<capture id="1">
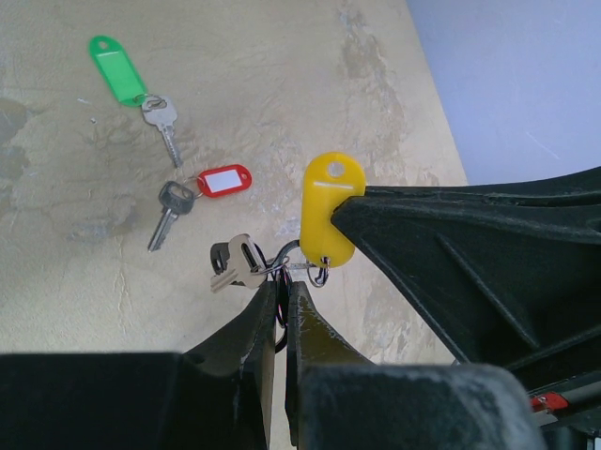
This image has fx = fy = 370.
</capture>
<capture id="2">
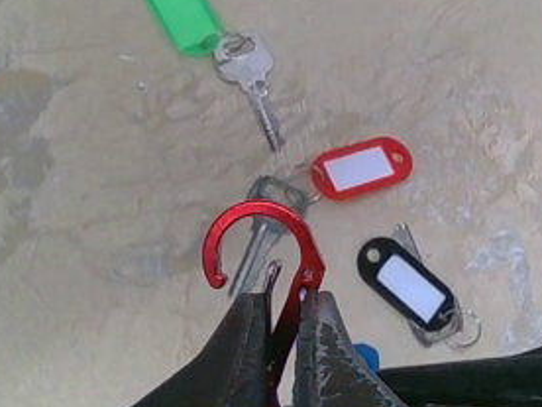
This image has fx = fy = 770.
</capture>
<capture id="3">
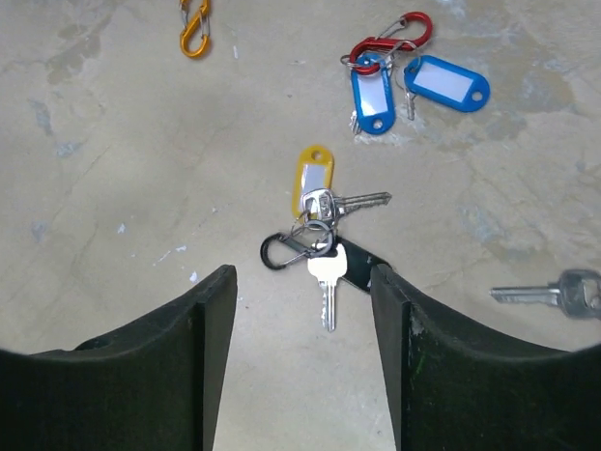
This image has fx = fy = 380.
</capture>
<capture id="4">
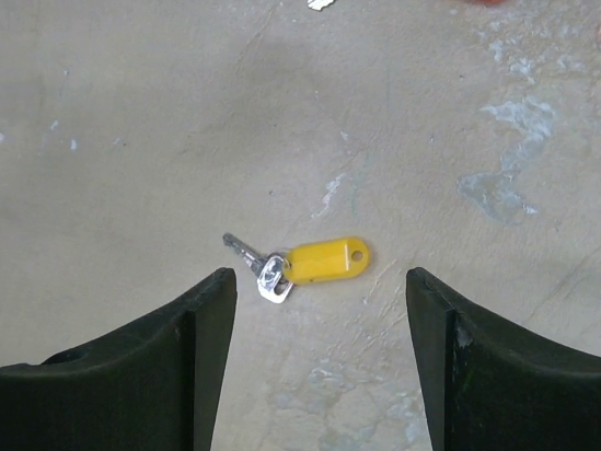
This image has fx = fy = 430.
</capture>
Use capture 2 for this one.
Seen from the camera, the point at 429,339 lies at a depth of 13 inches.
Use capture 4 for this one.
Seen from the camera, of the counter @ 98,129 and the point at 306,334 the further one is the counter @ 98,129.
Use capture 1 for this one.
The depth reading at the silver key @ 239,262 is 6 inches.
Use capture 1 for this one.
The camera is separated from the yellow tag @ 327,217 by 5 inches.
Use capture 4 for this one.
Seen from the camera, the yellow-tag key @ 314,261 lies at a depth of 9 inches.
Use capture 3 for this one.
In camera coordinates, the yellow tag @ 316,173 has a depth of 9 inches.
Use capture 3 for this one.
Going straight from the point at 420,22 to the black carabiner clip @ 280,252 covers 6 inches.
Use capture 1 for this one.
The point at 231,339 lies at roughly 3 inches from the camera.
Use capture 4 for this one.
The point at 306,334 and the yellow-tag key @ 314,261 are 2 inches apart.
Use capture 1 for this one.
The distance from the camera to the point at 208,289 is 11 inches.
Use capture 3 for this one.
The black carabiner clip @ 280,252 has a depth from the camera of 10 inches.
